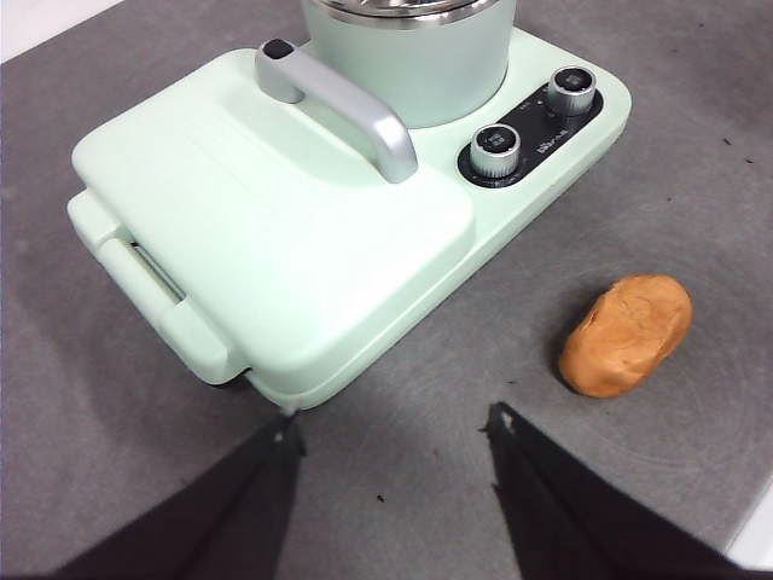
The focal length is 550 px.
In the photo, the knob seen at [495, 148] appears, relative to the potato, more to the left.
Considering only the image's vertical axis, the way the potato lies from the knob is down.
